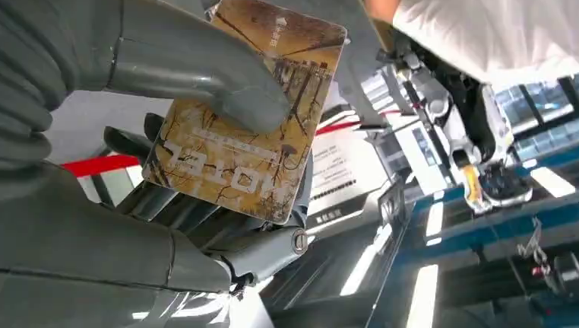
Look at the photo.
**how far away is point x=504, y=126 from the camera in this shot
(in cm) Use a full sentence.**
Point x=504, y=126 lies at roughly 173.3 cm from the camera.

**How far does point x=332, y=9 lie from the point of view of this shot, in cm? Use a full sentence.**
Seen from the camera, point x=332, y=9 lies at a depth of 268.3 cm.

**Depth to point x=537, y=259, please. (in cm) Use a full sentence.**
The estimated depth of point x=537, y=259 from the camera is 178.0 cm.

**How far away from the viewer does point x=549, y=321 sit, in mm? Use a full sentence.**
The camera is separated from point x=549, y=321 by 1707 mm.

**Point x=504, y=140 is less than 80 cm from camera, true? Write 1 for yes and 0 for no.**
0

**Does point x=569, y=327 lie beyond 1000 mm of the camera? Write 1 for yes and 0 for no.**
1

